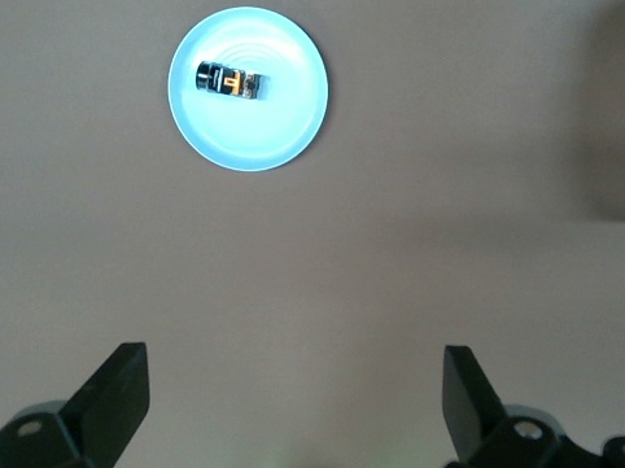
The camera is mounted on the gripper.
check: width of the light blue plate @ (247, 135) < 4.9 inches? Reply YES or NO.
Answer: NO
